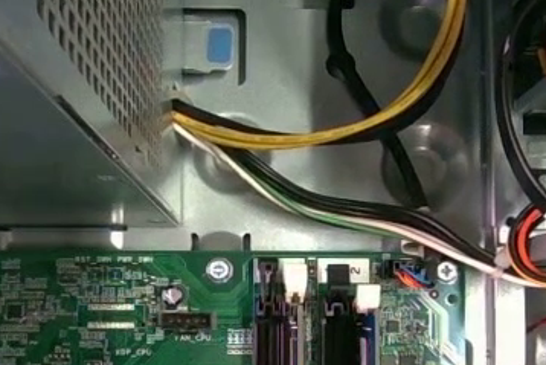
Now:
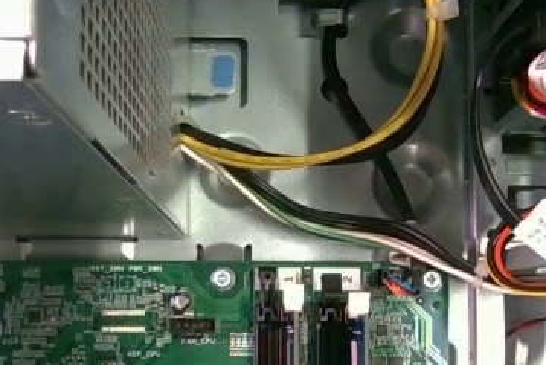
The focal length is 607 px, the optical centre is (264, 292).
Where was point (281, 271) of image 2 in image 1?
[283, 261]
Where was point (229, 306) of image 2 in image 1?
[226, 300]
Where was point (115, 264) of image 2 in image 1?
[102, 255]
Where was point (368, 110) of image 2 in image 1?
[377, 87]
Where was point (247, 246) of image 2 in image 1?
[246, 235]
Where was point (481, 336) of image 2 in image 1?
[499, 333]
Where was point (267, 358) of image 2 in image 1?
[268, 356]
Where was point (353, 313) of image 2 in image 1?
[362, 308]
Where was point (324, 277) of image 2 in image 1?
[329, 268]
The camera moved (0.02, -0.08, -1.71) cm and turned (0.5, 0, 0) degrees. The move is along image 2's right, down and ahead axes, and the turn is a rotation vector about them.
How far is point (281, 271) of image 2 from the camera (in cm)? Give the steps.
Match in image 1: (283, 261)
Lens distortion: small
Corrected for the turn = (283, 261) rotated by (-0.5, 0, 0) degrees = (283, 266)
Parallax in y = 266 - 271 = -5 px, too small to triangulate
Estimated depth ≈ 21.0 cm
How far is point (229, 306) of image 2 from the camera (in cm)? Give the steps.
Match in image 1: (226, 300)
Lens distortion: small
Corrected for the turn = (226, 300) rotated by (-0.5, 0, 0) degrees = (226, 305)
Parallax in x = 226 - 229 = -3 px, too small to triangulate
Estimated depth ≈ 21.0 cm
